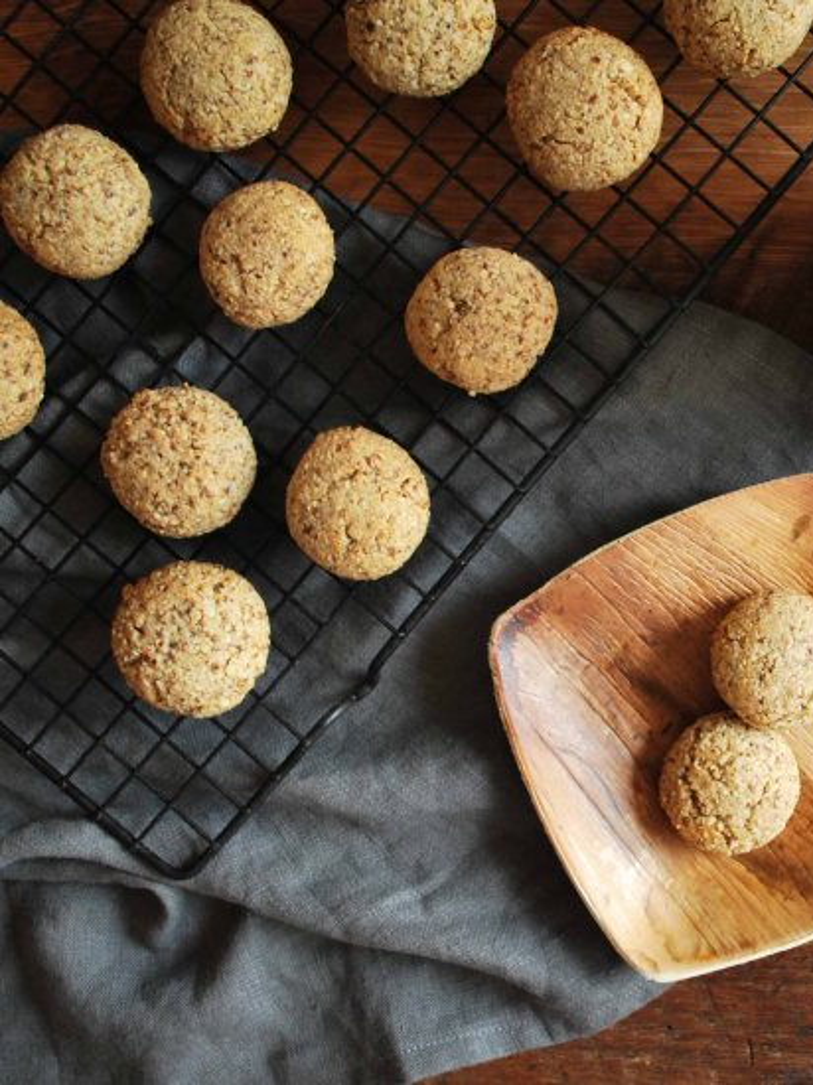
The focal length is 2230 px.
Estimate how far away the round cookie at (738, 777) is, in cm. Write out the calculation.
Opposite edges: (727, 715), (727, 857)
Physical size ~ 3.7 cm
Size in the image = 857 - 715 = 142 px
Distance = focal length * physical size / size in the image = 2230 * 3.7 / 142 = 58.1 cm
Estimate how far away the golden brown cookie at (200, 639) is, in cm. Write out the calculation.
Opposite edges: (110, 639), (271, 639)
Physical size ~ 4.1 cm
Size in the image = 271 - 110 = 161 px
Distance = focal length * physical size / size in the image = 2230 * 4.1 / 161 = 56.8 cm
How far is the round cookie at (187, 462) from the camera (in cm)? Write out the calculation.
Opposite edges: (99, 461), (257, 461)
Physical size ~ 4.1 cm
Size in the image = 257 - 99 = 158 px
Distance = focal length * physical size / size in the image = 2230 * 4.1 / 158 = 57.9 cm
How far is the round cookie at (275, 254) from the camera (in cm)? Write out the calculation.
Opposite edges: (267, 180), (267, 329)
Physical size ~ 3.8 cm
Size in the image = 329 - 180 = 149 px
Distance = focal length * physical size / size in the image = 2230 * 3.8 / 149 = 56.9 cm
